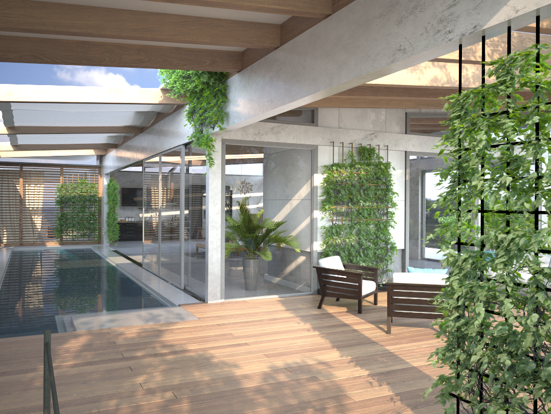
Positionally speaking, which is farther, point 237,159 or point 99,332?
point 237,159

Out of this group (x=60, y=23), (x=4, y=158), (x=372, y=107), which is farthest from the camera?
(x=4, y=158)

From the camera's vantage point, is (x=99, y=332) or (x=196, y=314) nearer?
(x=99, y=332)

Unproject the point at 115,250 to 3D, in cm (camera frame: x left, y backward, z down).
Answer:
(547, -1746, 148)

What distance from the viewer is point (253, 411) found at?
154 inches

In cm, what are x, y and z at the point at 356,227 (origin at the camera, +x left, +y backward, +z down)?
(-145, -913, 38)

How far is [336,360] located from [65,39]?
4.76 m

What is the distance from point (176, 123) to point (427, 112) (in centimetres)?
497

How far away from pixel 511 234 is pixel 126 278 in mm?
9697

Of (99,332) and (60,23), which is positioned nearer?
(60,23)

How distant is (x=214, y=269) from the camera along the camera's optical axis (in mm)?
8217

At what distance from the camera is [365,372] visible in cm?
483

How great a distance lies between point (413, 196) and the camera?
10.1 metres

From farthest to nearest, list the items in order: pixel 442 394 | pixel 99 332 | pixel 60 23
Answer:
pixel 99 332 → pixel 60 23 → pixel 442 394

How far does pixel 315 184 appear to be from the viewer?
9.04m

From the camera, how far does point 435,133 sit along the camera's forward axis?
10.3 metres

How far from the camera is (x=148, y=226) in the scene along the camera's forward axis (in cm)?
1231

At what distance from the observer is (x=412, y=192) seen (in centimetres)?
1005

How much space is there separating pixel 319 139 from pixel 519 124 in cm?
603

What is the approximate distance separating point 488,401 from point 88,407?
2.93 m

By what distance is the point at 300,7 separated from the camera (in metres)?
4.73

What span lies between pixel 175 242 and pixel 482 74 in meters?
7.63

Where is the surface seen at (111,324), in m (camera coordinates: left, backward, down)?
(2.16, -6.74, 1.54)
